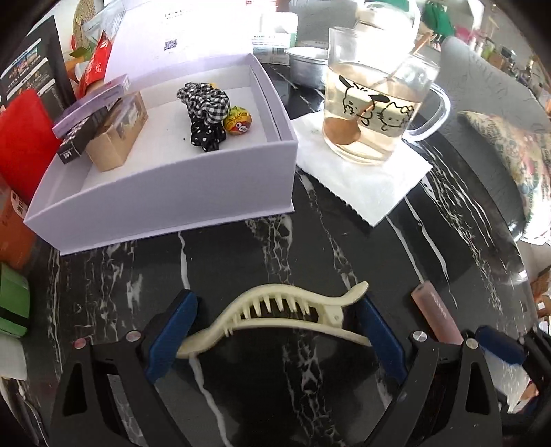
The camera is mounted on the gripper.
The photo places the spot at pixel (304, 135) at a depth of 182 mm.
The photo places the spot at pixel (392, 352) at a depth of 65 mm.
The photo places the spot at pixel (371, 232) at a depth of 138 mm.
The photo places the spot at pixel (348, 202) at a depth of 146 mm.
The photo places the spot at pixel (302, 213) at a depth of 145 mm.
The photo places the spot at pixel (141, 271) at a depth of 123 mm.
